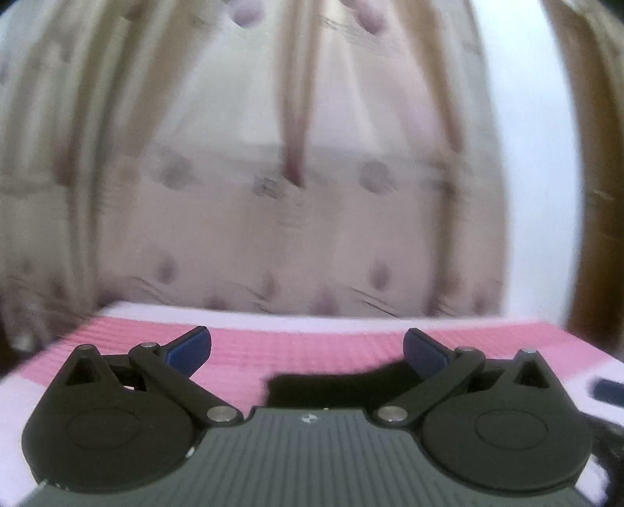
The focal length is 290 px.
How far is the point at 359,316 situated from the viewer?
67.6 centimetres

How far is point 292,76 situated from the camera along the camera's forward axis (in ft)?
1.854

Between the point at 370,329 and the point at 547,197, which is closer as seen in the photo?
the point at 370,329

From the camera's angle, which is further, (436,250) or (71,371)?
(436,250)

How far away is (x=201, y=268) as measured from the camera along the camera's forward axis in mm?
634

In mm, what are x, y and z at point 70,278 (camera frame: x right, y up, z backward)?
(-575, -49, -521)

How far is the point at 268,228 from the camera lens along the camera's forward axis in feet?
2.054

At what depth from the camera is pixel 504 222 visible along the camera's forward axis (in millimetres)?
660

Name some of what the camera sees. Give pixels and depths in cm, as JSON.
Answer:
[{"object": "bed cover", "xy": [273, 351], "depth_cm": 46.5}]

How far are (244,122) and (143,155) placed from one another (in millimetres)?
249

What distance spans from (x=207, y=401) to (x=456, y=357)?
0.272 ft

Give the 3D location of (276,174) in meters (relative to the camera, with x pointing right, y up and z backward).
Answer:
(-0.069, 0.183, -0.610)

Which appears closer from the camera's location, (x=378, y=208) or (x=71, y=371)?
(x=71, y=371)

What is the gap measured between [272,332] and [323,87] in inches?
21.40

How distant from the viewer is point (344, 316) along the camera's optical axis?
26.30 inches

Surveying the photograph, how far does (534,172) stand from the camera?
0.663 m

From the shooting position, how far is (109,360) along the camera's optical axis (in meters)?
0.078

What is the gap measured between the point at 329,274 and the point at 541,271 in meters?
0.723
